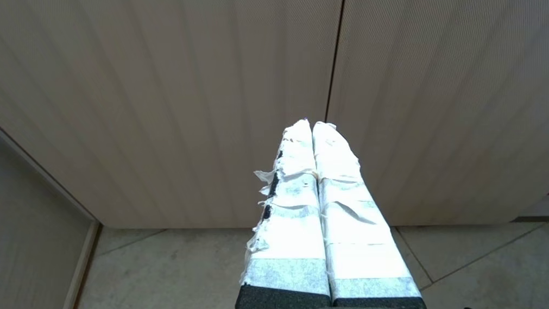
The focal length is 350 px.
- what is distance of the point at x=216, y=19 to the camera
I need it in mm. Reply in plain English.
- In camera coordinates, the point at x=216, y=19 has a depth of 332mm.
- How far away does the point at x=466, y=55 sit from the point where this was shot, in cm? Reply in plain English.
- The range from the camera to the point at x=466, y=55 is 36.5cm.
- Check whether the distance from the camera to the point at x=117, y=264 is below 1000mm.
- Yes.
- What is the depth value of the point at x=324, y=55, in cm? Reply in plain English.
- In camera coordinates, the point at x=324, y=55 has a depth of 36.5cm.
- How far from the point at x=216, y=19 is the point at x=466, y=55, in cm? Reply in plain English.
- The segment joining the point at x=466, y=55 and the point at x=216, y=19 has a length of 25.9cm.
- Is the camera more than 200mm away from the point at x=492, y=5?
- Yes.
